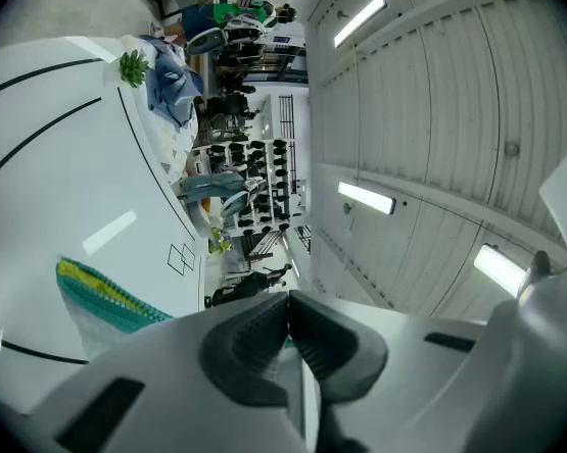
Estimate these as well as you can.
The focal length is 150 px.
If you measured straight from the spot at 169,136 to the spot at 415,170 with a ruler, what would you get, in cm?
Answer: About 226.6 centimeters, straight-line.
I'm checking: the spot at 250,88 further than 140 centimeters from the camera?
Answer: Yes
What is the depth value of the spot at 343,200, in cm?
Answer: Looks like 302.4 centimeters.
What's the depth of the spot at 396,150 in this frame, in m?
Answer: Around 1.569 meters.
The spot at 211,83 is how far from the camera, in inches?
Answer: Maybe 108.9 inches.
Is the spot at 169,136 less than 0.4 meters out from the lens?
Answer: No
